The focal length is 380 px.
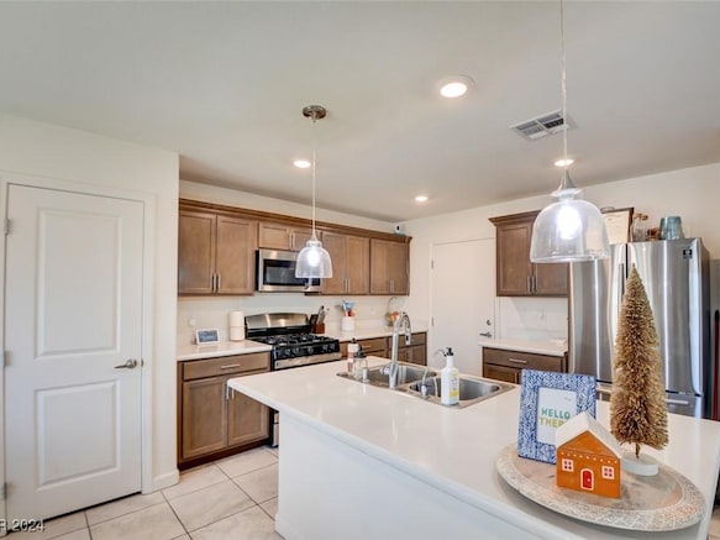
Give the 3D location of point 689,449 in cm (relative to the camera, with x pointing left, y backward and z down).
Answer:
(-117, -132, 63)

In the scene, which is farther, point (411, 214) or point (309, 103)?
point (411, 214)

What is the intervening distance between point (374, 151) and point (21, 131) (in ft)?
7.22

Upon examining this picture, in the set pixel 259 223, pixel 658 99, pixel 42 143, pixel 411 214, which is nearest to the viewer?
pixel 658 99

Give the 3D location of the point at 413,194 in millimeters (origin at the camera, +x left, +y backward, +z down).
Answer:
(-568, -4022, -802)

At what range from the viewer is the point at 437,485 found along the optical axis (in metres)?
1.16

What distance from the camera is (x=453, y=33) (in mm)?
1509

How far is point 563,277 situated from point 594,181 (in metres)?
0.94

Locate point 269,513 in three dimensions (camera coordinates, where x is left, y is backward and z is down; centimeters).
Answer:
(59, -249, 159)

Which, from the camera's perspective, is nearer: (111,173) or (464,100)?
(464,100)

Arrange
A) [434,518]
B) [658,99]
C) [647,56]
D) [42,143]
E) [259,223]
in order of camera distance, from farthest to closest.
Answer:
[259,223] > [42,143] > [658,99] > [647,56] > [434,518]

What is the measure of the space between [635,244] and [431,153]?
1644mm

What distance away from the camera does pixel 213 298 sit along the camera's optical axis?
381 cm

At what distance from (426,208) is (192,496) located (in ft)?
12.0

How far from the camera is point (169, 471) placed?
2.84 metres

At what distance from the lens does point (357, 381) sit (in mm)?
2296

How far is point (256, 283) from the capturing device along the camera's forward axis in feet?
12.7

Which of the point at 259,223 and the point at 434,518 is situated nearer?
the point at 434,518

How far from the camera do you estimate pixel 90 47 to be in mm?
1648

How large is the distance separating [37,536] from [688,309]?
169 inches

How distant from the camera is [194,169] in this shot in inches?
132

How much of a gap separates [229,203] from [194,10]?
2679 mm

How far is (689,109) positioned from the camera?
2.09 metres
